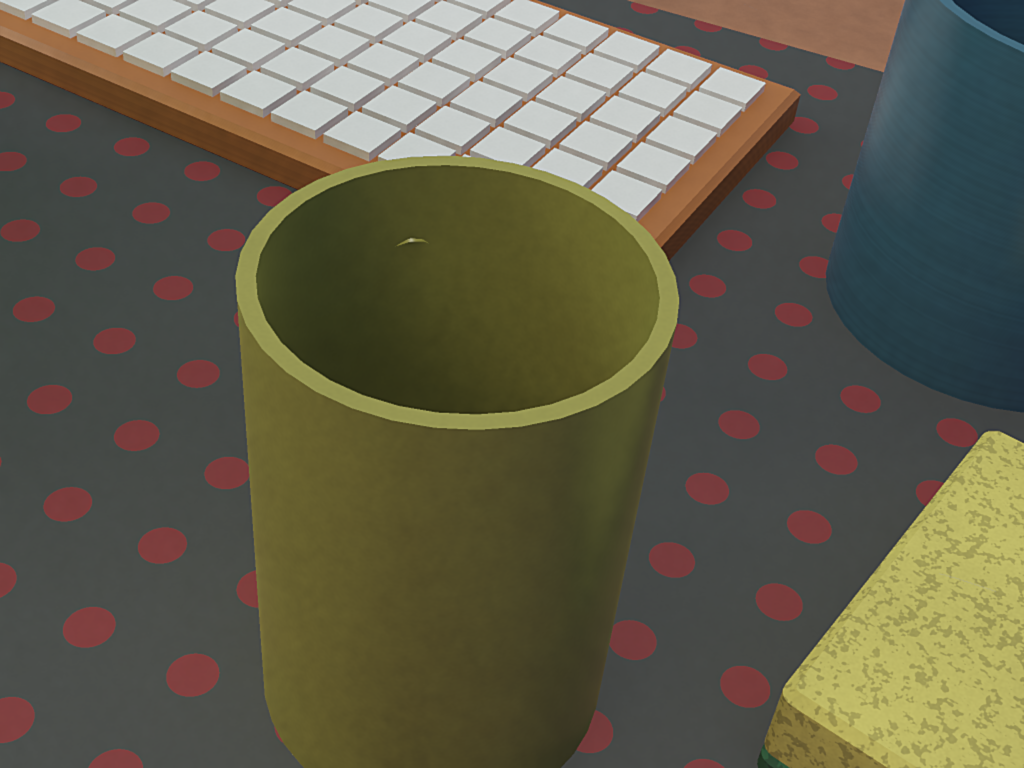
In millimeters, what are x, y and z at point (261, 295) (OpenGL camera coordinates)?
(-40, 14, -214)

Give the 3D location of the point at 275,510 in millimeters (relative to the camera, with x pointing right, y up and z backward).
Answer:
(-37, -20, -214)

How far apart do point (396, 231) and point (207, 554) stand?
9.5cm

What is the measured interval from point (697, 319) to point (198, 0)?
20.2 centimetres

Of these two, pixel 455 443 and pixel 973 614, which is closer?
pixel 455 443

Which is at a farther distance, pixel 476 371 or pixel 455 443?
pixel 476 371

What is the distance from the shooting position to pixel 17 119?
1.357 ft

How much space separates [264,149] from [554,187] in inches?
7.22

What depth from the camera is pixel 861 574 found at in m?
0.30

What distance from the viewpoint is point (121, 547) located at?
0.29 meters

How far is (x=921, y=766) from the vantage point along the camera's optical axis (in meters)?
0.24

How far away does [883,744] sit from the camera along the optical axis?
0.785 ft

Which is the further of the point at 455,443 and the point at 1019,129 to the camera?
the point at 1019,129

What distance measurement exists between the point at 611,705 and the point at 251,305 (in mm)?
120

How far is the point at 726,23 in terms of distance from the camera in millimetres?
2429

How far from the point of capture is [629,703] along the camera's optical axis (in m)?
0.27

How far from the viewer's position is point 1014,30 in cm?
37.3
